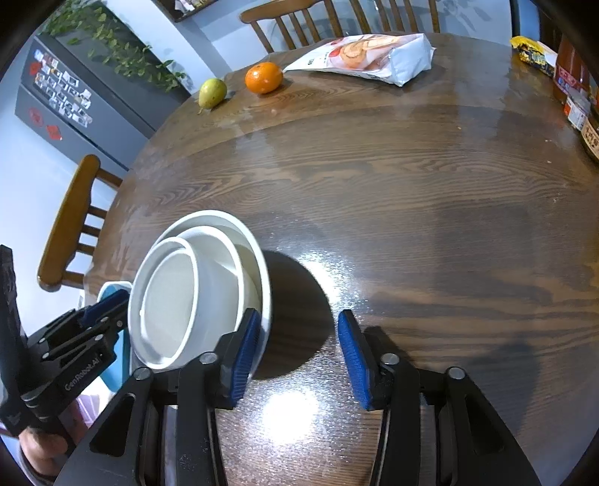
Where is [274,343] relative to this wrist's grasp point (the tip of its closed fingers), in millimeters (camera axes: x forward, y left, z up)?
(34, 18, -29)

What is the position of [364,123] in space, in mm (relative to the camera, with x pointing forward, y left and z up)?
(208, -71, 141)

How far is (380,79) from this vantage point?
207 millimetres

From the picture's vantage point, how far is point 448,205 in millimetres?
148

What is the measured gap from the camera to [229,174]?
255 mm

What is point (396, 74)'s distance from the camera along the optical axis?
186 millimetres

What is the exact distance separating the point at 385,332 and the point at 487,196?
13.9 centimetres

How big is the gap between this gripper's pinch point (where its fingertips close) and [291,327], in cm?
3.8

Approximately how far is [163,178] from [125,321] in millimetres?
272

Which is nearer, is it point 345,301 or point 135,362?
point 345,301

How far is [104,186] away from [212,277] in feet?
6.383

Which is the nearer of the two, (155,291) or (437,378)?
(437,378)

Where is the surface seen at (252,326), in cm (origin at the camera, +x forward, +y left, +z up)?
(10.1, 2.1, -3.2)

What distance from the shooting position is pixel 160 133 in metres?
0.466

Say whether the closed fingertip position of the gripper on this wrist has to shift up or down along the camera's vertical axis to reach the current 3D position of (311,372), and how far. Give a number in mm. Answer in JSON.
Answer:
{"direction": "down", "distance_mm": 44}

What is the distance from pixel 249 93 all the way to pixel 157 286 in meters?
0.369

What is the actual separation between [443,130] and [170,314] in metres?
0.295

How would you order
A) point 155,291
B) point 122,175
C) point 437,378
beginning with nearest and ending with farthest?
point 437,378, point 155,291, point 122,175

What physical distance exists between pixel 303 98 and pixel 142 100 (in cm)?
117.0

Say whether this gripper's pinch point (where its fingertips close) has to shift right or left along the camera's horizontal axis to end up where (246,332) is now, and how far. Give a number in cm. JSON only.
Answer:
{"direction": "left", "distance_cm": 2.3}

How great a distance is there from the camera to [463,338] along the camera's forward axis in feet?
0.376

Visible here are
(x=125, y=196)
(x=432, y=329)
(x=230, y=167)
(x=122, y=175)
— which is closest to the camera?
(x=432, y=329)

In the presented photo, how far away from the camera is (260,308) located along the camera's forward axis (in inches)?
4.83

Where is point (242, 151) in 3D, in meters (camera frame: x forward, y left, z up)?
(0.264, 0.070, 0.131)

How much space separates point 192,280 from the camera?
0.159m

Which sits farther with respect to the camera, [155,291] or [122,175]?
[122,175]

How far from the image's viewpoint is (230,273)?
0.459 feet
